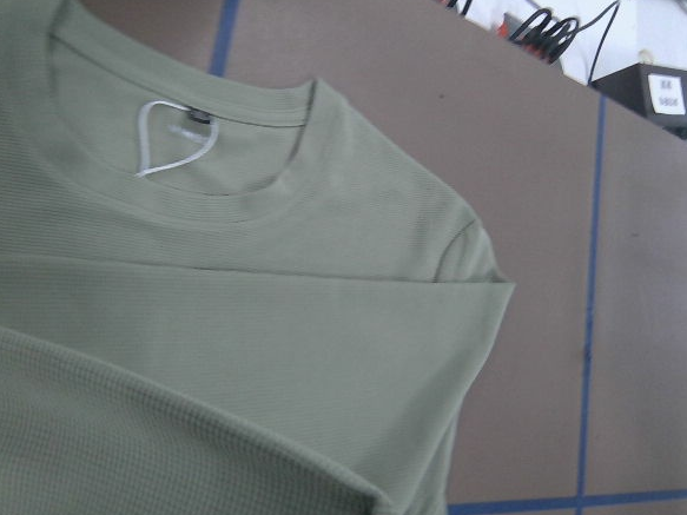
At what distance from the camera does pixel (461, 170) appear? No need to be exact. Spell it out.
forty-six centimetres

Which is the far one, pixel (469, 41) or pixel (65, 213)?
pixel (469, 41)

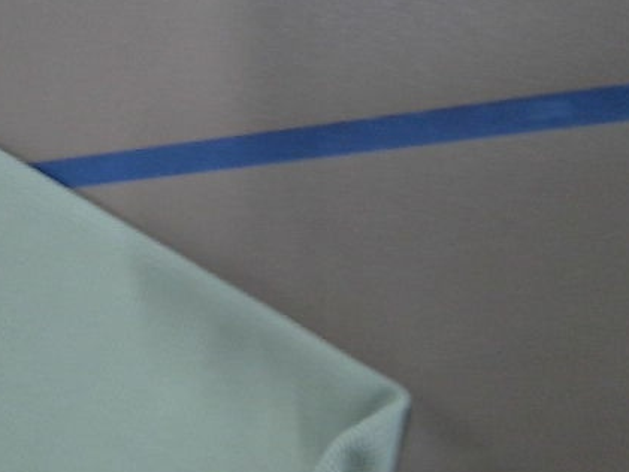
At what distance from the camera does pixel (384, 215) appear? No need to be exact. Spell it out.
twenty centimetres

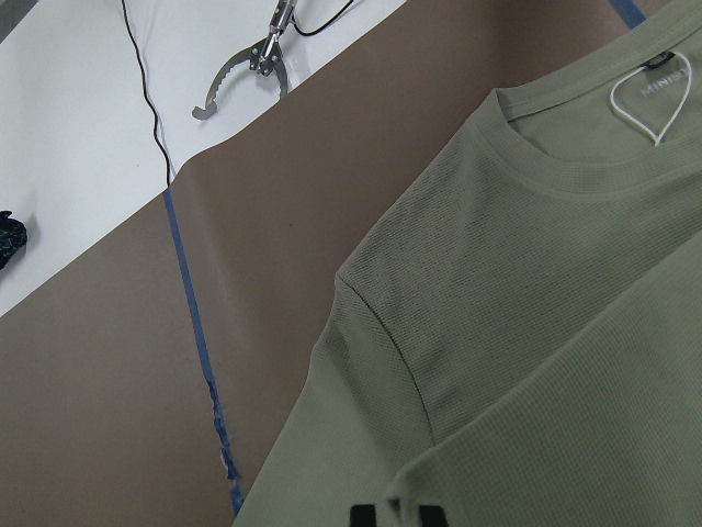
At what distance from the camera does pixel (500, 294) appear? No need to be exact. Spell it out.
thirty-two centimetres

